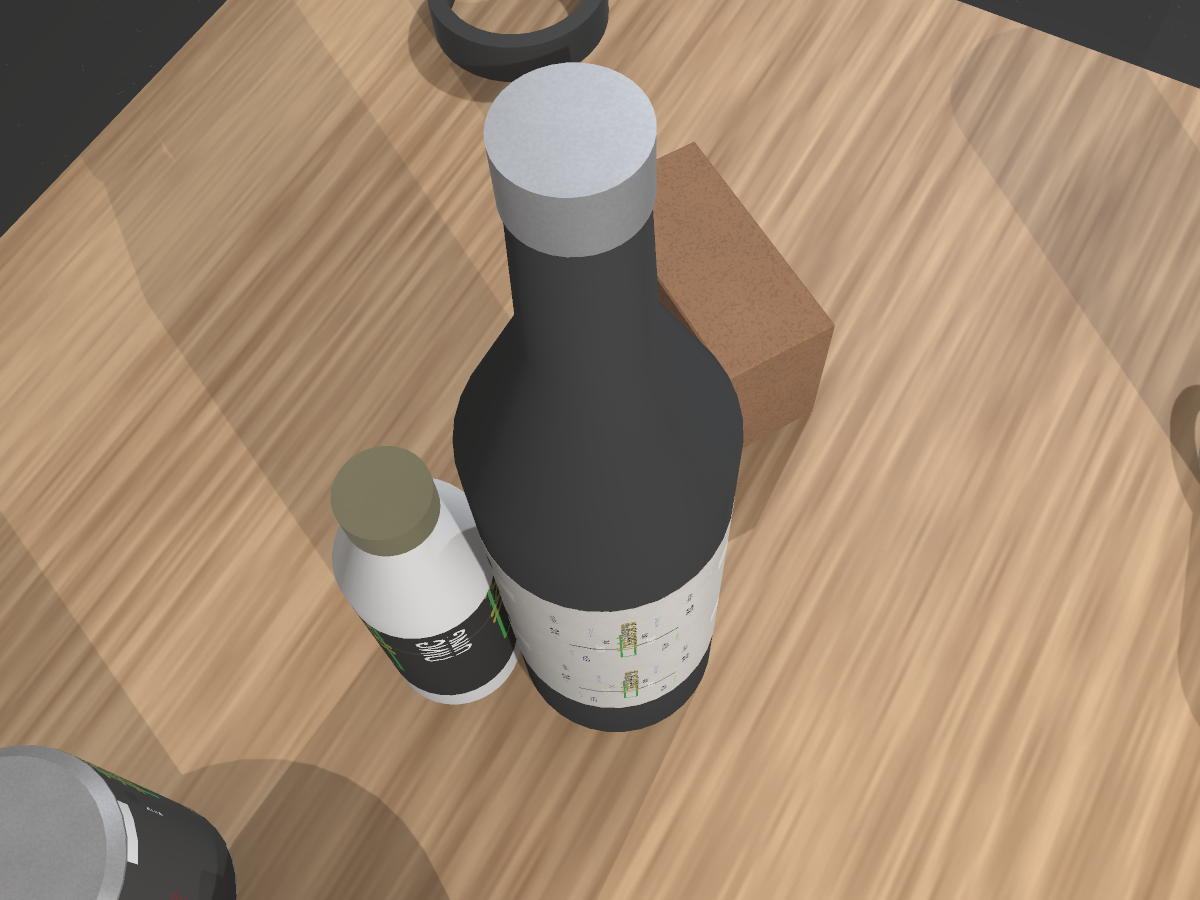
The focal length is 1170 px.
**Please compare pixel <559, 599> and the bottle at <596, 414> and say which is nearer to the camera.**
bottle at <596, 414>

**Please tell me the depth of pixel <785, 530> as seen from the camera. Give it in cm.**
49.0

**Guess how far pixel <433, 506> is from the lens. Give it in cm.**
34.2

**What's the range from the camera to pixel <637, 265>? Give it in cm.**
22.3

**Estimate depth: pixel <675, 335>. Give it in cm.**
26.8

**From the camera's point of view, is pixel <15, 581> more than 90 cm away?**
nope

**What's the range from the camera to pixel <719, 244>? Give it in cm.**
46.7

